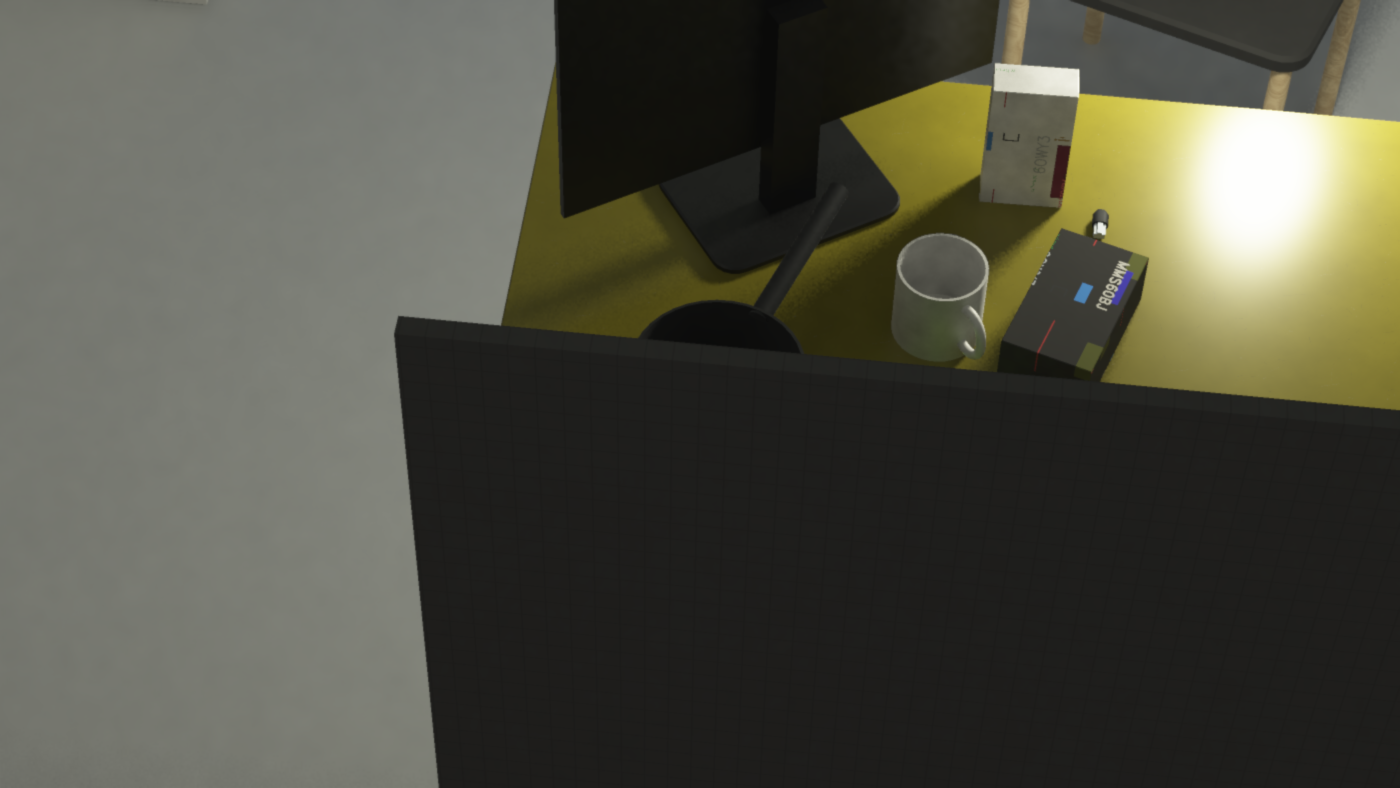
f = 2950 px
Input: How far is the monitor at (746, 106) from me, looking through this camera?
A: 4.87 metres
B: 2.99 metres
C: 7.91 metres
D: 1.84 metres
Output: B
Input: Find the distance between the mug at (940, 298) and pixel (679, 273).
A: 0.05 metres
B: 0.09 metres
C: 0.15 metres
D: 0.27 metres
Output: D
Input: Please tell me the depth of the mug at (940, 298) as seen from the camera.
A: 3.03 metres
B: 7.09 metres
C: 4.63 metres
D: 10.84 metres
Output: A
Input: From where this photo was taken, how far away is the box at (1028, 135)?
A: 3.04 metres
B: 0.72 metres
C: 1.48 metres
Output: A
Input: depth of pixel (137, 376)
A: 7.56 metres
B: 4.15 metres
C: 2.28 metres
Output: B
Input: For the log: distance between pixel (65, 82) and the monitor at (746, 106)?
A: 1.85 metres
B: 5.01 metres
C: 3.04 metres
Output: A
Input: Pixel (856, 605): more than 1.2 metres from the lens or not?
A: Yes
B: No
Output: A
